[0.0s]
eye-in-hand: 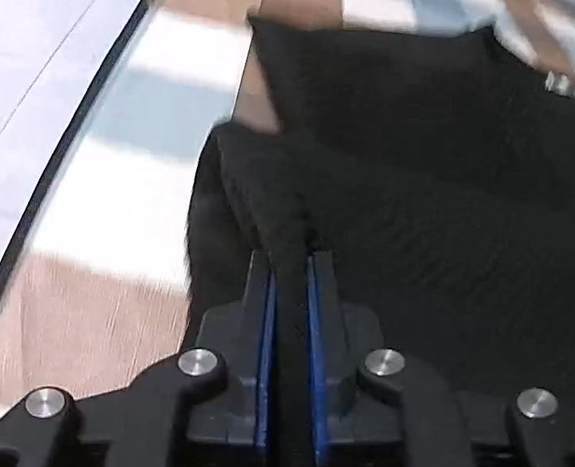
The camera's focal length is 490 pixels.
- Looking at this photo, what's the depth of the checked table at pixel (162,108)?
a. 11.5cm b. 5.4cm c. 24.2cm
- c
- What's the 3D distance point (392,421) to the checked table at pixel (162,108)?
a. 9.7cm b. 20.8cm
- b
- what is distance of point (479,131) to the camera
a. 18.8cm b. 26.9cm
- b
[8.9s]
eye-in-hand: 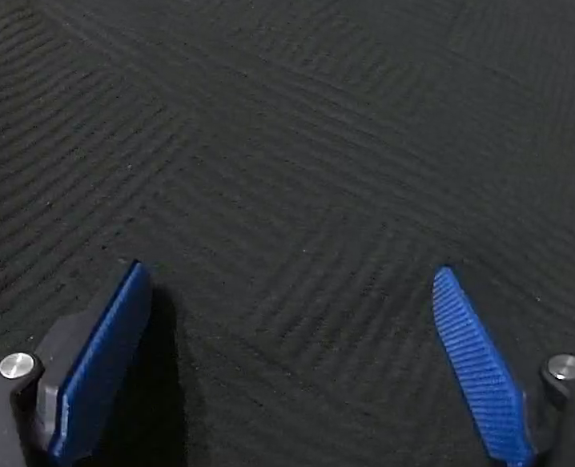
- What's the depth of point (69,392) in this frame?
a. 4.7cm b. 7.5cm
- b
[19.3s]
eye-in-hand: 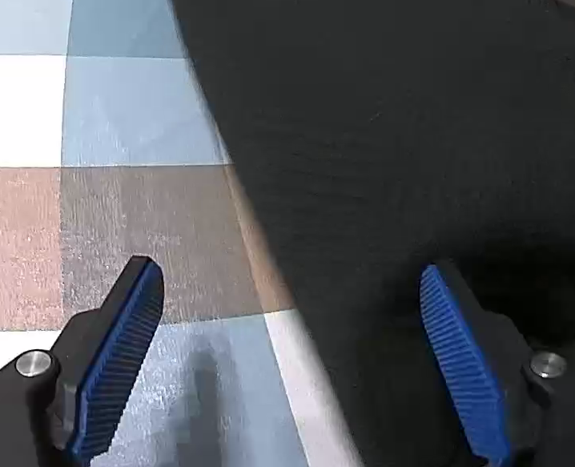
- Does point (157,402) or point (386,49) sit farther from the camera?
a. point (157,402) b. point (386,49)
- b
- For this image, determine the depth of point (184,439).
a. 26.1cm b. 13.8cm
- b
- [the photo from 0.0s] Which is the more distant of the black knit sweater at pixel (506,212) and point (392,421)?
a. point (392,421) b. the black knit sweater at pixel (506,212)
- b
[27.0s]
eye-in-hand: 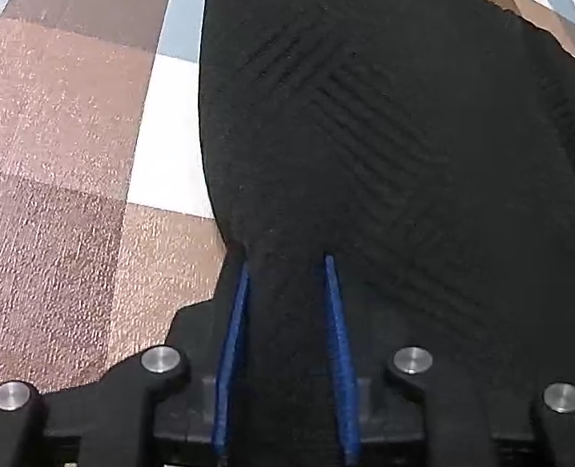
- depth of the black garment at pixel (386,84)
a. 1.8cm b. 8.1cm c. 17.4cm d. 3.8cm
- c
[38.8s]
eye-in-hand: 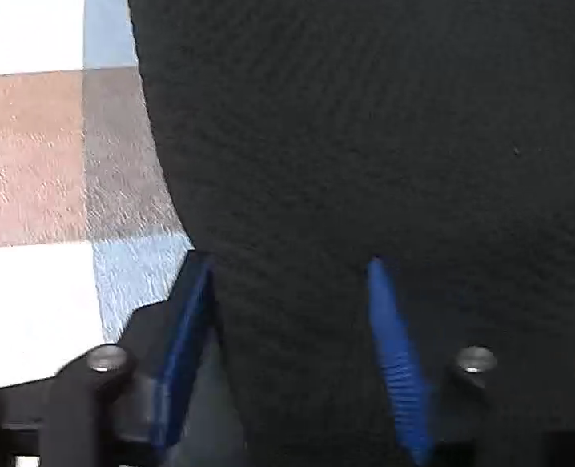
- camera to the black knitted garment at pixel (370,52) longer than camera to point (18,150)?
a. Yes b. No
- a
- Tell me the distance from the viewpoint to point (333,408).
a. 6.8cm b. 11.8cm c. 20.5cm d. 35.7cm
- b
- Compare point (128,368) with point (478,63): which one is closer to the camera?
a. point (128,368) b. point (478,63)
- a
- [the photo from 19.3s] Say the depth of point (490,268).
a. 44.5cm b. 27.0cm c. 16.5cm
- c
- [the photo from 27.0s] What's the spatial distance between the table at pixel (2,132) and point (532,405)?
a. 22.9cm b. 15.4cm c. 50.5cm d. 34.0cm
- b
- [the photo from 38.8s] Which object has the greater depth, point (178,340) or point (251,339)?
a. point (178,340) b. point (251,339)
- b
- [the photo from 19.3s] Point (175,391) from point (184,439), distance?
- 1.6cm
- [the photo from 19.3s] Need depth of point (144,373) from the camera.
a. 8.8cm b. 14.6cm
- b
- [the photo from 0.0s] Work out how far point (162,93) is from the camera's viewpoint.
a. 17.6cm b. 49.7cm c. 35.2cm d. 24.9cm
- d
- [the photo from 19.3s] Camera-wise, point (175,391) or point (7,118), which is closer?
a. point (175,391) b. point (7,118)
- a
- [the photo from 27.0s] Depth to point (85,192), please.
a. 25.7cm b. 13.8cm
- b
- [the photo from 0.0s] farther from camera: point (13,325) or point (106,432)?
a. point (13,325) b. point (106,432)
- a
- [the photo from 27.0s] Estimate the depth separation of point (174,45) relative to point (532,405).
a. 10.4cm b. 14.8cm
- a
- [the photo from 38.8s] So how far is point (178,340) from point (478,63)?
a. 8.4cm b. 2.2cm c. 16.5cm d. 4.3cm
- c
